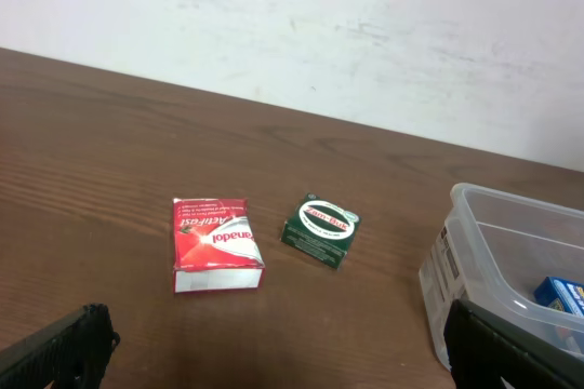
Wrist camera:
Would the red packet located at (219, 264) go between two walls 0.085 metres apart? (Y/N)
Y
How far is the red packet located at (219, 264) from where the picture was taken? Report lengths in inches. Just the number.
10.5
